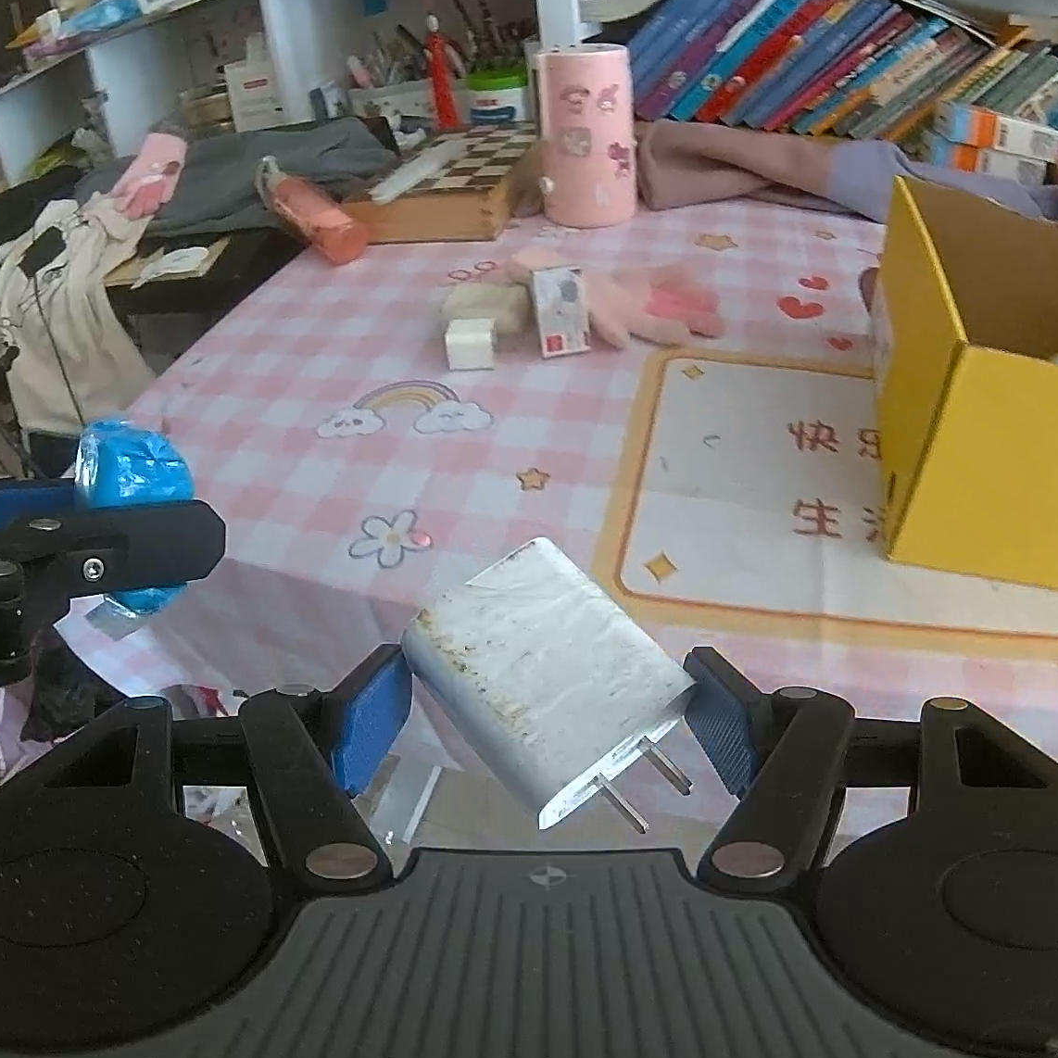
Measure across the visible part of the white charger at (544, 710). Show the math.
Physical size ~ 3.7 cm
Endpoints: (484, 762), (640, 629)
Size in the image = sqrt((640 - 484)**2 + (762 - 629)**2) = 205 px
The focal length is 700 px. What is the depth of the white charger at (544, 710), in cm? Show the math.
Distance = focal length * physical size / size in the image = 700 * 3.7 / 205 = 12.6 cm
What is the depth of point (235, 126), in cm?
91.2
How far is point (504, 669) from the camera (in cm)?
12.0
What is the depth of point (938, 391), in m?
0.230
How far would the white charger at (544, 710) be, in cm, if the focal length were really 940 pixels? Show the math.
Distance = focal length * physical size / size in the image = 940 * 3.7 / 205 = 17.0 cm
